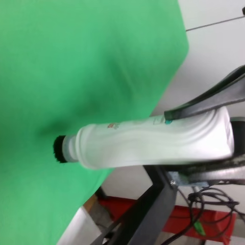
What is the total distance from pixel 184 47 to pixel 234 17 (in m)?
0.116

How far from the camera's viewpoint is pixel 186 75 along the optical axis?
82.3 cm

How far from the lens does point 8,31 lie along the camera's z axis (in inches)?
13.51

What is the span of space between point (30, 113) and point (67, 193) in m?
0.118

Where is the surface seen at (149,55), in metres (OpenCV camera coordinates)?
(0.051, -0.125, 0.582)

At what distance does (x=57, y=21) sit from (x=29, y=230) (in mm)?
260

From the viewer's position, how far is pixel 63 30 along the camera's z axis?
0.408m

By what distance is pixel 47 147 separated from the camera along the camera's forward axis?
38.1 cm

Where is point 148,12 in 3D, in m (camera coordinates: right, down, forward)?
(0.048, -0.204, 0.581)

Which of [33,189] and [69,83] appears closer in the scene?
[33,189]

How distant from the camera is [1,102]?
1.091 ft

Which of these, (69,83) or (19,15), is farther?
(69,83)

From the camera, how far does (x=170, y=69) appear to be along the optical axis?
0.652 m

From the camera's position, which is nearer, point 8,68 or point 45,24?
point 8,68

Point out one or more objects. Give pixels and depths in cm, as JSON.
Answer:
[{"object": "bottle", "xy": [149, 143], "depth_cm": 22.2}]

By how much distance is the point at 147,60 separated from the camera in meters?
0.575

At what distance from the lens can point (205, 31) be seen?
720 mm

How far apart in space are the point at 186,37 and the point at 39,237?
1.784 ft
